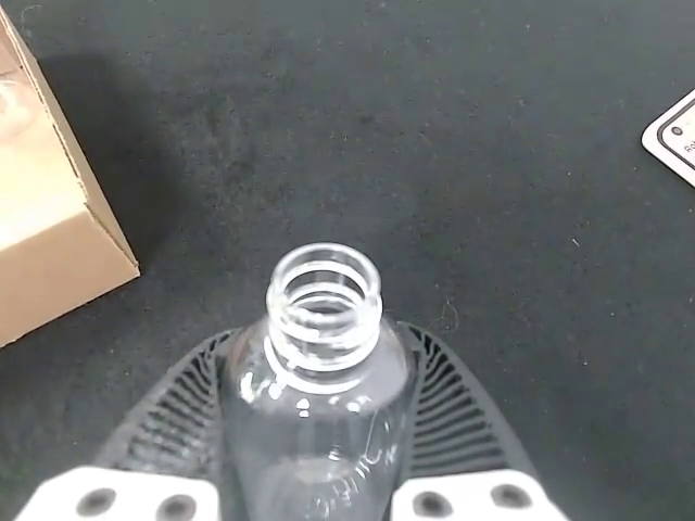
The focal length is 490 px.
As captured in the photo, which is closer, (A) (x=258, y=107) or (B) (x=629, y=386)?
(B) (x=629, y=386)

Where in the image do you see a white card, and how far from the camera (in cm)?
(674, 137), 25.3 cm

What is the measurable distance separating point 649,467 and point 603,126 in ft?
0.538

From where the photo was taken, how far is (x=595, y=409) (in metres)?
0.194

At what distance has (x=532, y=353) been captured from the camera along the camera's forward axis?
0.204 m

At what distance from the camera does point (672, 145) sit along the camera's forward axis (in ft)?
0.824

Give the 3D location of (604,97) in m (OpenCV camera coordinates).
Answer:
(0.141, -0.084, 0.266)

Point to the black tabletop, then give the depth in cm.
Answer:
(433, 130), 25.5 cm

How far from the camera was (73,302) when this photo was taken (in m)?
0.208

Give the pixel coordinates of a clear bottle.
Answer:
[323,376]

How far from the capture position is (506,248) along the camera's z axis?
22.6 cm

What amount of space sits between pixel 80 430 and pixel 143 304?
54 millimetres

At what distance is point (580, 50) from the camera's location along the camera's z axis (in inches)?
10.97

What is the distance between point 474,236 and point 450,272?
0.023 meters

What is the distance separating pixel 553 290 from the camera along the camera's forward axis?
21.7 cm

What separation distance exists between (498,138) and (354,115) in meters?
0.075

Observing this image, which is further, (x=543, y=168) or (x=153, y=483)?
(x=543, y=168)

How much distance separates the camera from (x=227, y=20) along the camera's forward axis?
284 millimetres

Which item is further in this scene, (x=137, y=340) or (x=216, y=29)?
(x=216, y=29)

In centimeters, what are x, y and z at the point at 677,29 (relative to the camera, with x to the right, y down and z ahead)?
(20.1, -13.4, 29.4)

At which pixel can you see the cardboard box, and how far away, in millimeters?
[54, 256], 179 millimeters
